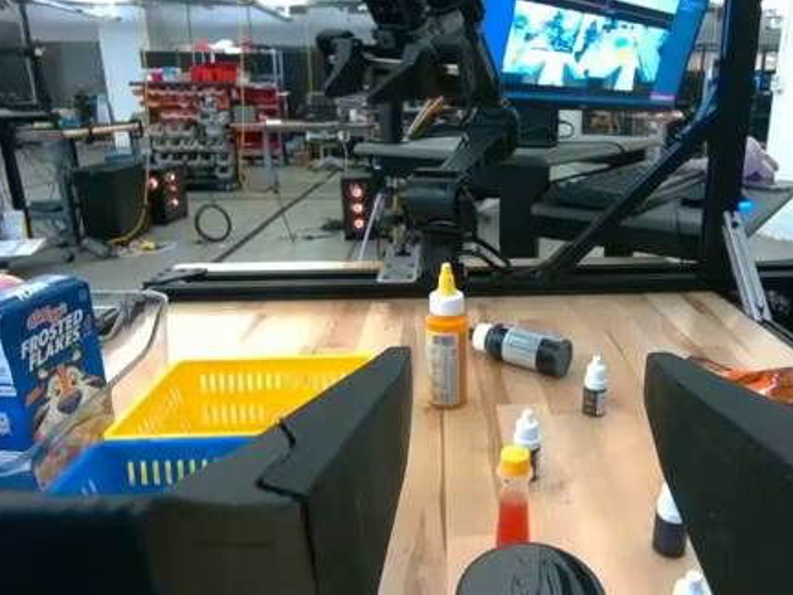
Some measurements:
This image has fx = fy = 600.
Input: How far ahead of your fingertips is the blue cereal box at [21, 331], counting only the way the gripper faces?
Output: 14.3 cm.
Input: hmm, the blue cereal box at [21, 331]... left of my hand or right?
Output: Left.
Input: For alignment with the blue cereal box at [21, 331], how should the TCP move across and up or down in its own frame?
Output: Left 21.7 cm / down 6.2 cm.
